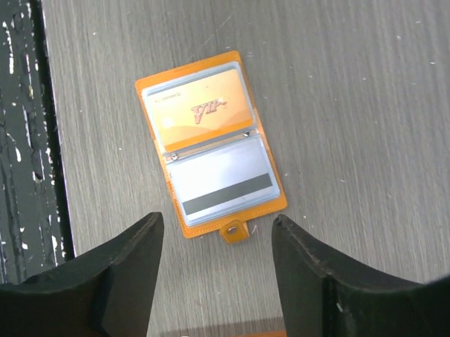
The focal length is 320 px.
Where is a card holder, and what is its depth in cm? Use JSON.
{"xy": [222, 177], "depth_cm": 30.0}
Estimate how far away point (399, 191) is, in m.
0.313
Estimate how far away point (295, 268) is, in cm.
10.2
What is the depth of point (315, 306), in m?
0.082
